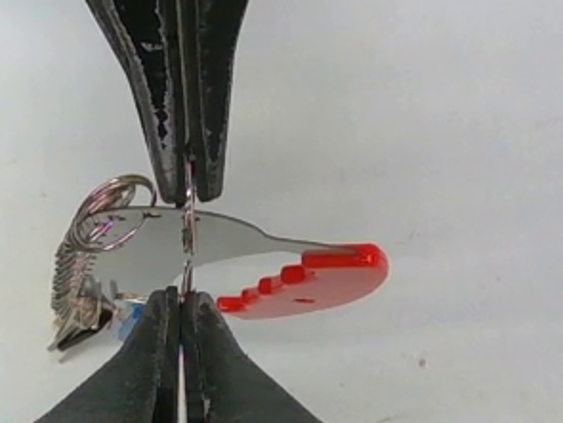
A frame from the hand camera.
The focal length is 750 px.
Input: Is the spot at pixel <420, 271> nearer than 0.9 metres to the camera or not? Return a boolean.
Output: True
Input: Is the spot at pixel <228, 387> nearer than 0.052 metres to the camera or not? Return a boolean.
Output: False
Input: Is the spot at pixel <319, 216> nearer than 0.3 metres to the camera or not? Return a boolean.
Output: False
Input: Is the spot at pixel <186, 357> nearer than 0.07 metres to the camera or not? Return a boolean.
Output: False
Input: Is the spot at pixel <500, 140> nearer than 1.1 metres to the camera or not? Return a boolean.
Output: True
Input: Is the spot at pixel <506, 4> nearer than 0.3 metres to the camera or not? Return a boolean.
Output: False
